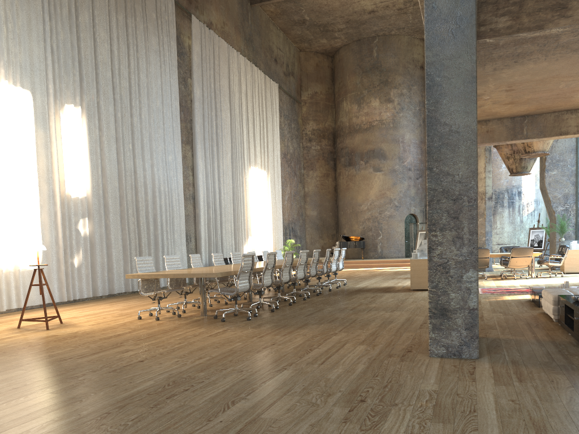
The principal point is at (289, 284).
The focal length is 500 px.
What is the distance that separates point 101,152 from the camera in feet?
39.6

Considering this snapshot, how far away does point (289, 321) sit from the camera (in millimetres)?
7303

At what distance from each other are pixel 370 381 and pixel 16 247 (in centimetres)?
839

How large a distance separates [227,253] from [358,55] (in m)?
14.2

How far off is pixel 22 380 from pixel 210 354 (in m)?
1.74

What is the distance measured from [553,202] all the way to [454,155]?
1441 cm

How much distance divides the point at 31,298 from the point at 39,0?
6.17 metres

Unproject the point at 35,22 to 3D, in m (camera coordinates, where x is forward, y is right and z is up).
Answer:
(10.21, -5.21, 5.38)

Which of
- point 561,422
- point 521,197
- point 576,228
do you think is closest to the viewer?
point 561,422

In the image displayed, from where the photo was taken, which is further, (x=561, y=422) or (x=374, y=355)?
(x=374, y=355)

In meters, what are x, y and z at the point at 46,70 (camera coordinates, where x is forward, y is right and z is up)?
(10.51, -5.15, 4.52)

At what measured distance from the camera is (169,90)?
14.7 meters

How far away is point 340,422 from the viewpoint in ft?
10.1

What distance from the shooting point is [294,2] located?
2131 centimetres

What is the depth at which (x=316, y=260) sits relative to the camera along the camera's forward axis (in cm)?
1120

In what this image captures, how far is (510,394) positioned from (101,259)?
34.5ft

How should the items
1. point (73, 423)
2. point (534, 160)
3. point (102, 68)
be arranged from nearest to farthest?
point (73, 423), point (102, 68), point (534, 160)

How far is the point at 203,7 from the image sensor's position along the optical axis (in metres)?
17.0

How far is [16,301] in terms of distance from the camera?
383 inches

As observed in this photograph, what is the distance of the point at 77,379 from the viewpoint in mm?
4361

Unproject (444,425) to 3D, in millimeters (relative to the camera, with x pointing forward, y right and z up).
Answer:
(2955, 923, -843)

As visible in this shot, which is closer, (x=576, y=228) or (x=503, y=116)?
(x=503, y=116)
